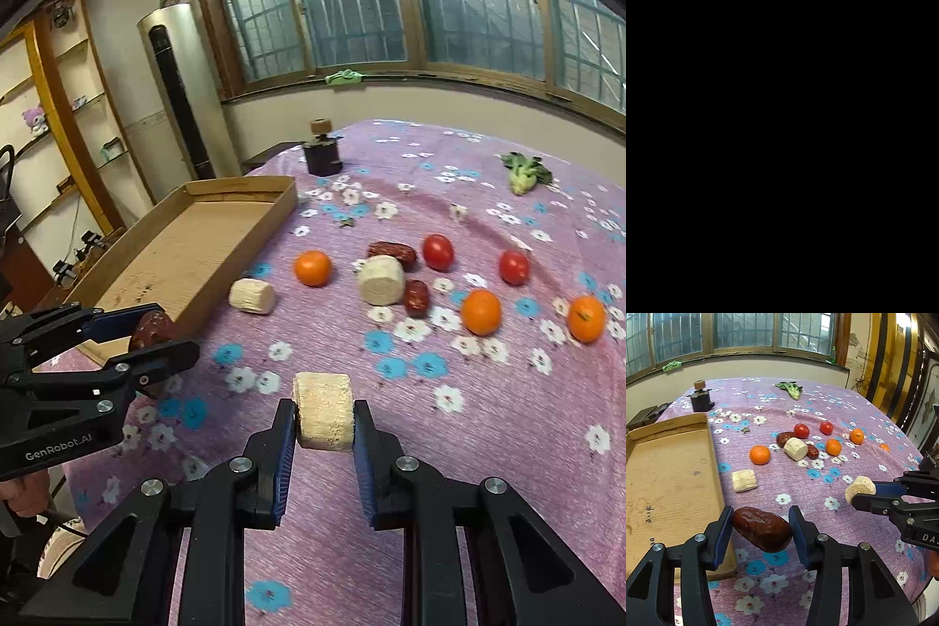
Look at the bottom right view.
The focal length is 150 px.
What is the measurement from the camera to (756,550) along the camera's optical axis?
0.486 ft

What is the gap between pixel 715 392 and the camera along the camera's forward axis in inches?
18.66

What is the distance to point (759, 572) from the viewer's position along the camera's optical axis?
0.129 metres

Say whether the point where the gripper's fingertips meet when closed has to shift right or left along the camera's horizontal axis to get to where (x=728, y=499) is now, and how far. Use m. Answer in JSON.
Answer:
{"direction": "left", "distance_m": 0.053}

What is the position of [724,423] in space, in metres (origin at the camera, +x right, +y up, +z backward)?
(-0.133, 0.109, -0.315)

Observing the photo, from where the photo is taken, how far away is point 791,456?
0.248 m

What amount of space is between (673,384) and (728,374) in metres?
0.562

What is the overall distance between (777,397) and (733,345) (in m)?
1.177

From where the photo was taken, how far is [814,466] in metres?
0.254

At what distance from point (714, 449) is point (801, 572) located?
0.798ft

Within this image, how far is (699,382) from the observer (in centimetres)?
30.4

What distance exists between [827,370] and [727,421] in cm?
137.0

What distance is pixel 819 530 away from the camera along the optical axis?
17.3 cm

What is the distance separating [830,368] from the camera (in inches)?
46.39

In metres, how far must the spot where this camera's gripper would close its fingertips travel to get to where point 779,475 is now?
0.104

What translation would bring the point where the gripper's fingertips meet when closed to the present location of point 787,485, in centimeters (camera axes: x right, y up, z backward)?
(2.6, 1.3, -8.8)

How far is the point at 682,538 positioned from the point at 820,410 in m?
0.460

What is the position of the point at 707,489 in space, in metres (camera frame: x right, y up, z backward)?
(-0.105, -0.028, -0.188)

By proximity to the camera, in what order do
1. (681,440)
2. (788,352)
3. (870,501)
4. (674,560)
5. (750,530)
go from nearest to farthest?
1. (674,560)
2. (750,530)
3. (870,501)
4. (681,440)
5. (788,352)

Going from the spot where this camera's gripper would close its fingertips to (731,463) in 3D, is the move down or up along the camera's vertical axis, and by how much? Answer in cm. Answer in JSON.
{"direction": "up", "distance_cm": 4.7}

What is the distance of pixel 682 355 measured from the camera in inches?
34.61

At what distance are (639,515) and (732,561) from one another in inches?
6.16

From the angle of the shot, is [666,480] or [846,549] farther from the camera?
[666,480]

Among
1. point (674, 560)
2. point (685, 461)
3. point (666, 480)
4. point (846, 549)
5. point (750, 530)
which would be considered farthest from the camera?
point (685, 461)

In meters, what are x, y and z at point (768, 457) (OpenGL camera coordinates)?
(-0.022, 0.019, -0.236)

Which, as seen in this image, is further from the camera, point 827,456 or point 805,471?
point 827,456
